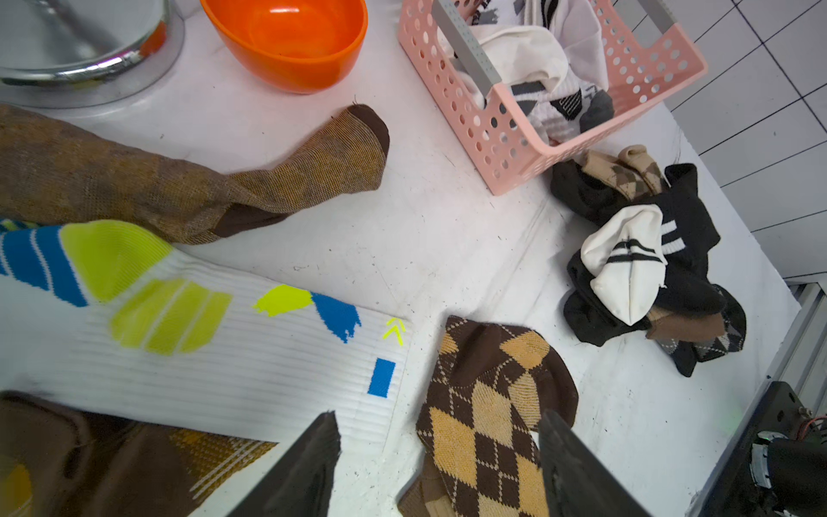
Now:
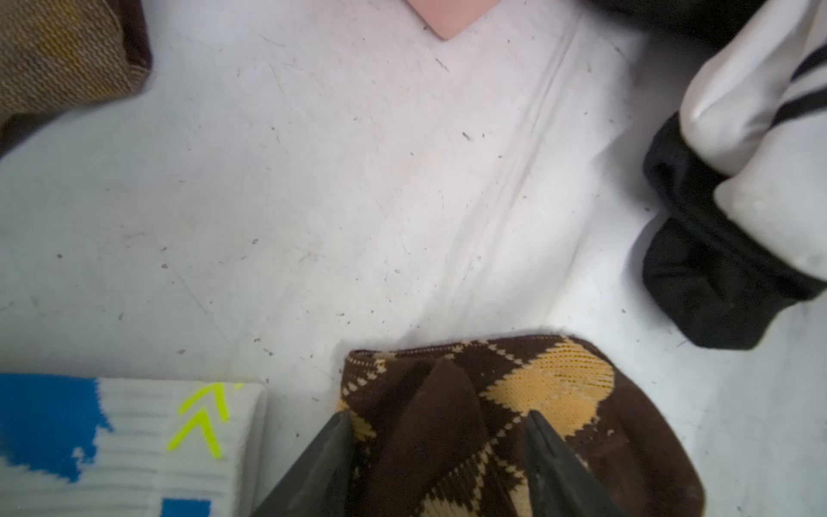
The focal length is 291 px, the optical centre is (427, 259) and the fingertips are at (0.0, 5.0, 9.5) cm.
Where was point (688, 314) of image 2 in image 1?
[577, 327]
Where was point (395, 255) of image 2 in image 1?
[467, 281]
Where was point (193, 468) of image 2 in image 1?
[389, 349]
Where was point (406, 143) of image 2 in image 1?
[475, 235]
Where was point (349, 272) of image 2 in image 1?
[448, 284]
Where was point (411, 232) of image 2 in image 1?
[475, 273]
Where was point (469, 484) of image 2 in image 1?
[492, 378]
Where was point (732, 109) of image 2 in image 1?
[596, 253]
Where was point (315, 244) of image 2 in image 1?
[435, 269]
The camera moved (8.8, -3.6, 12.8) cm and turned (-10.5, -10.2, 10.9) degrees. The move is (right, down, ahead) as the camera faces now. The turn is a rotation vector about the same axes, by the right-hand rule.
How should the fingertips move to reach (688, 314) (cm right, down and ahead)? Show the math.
Match in image 1: (577, 327)
Lens distortion: small
Without the rotation = (577, 327) rotated by (10.5, 10.2, -10.9) degrees = (653, 240)
Disparity in y = 240 − 314 = -74 px
Pixels from centre = 240 − 259 = -19 px
Depth = (focal length × move down − pixels from centre × move ahead) / disparity = (291 × (-3.6) − (-19) × 12.8) / (-74) = (-1047.6 − (-243.2)) / (-74) = -804.4 / (-74) = 10.9 cm
Right of the camera ≈ 9.8 cm
Down from the camera ≈ 1.9 cm
Offset = (right, down, depth) − fingertips = (9.8, 1.9, 10.9) − (0.0, 5.0, 9.5) = (9.8, -3.1, 1.4) cm
Would closing now pinch that exact spot? no
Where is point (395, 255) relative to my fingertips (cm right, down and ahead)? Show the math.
Match in image 1: (467, 281)
Lens distortion: small
Without the rotation = (467, 281) rotated by (10.5, 10.2, -10.9) degrees = (520, 214)
Disparity in x = 520 − 395 = 125 px
Pixels from centre = 520 − 427 = 93 px
Depth = (focal length × move right − pixels from centre × move ahead) / disparity = (291 × 8.8 − 93 × 12.8) / 125 = (2560.8 − 1190.4) / 125 = 1370.4 / 125 = 11.0 cm
Right of the camera = (x − centre x) × depth / focal length = (395 − 427) × 11.0 / 291 = -1.2 cm
Down from the camera = (y − centre y) × depth / focal length = (255 − 259) × 11.0 / 291 = -0.2 cm
Offset = (right, down, depth) − fingertips = (-1.2, -0.2, 11.0) − (0.0, 5.0, 9.5) = (-1.2, -5.2, 1.5) cm
Would closing now pinch that exact spot? no
